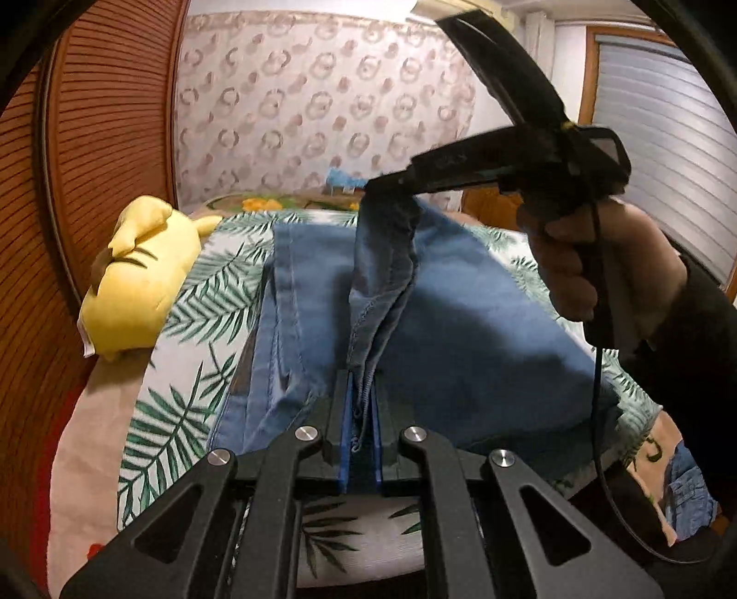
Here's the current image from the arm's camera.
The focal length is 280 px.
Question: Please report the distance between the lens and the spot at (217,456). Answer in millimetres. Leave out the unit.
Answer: 64

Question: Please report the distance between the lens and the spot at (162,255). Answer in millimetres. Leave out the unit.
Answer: 449

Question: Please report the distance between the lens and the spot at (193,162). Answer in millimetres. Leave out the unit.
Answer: 1577

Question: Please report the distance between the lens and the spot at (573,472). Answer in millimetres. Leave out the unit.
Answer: 128

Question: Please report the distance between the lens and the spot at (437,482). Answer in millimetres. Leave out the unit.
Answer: 57

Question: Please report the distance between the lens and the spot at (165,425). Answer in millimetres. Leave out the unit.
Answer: 138

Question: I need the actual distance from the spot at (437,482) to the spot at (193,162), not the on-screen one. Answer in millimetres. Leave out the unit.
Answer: 2240

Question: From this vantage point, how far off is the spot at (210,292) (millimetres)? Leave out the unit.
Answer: 251

